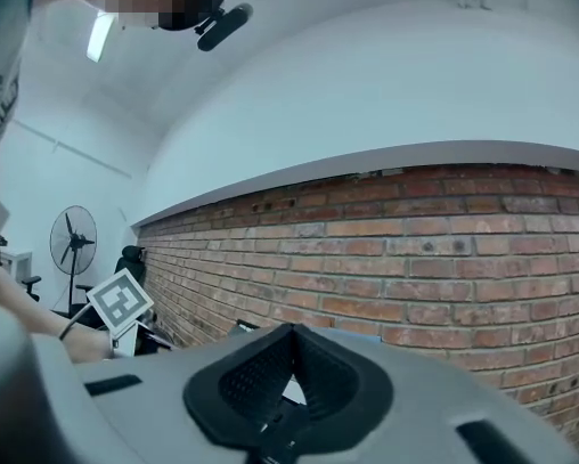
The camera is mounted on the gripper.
Would you say pixel (321, 319) or pixel (409, 324) is farther from the camera?
pixel (321, 319)
Can you tell if pixel (418, 104) is closer to the camera than pixel (181, 148)?
yes
i need the depth for pixel (416, 121)
34.9 centimeters
I want to know how far pixel (169, 275) is from the camera.
107.0 centimeters
Let me know the depth of pixel (177, 295).
94.0 centimeters
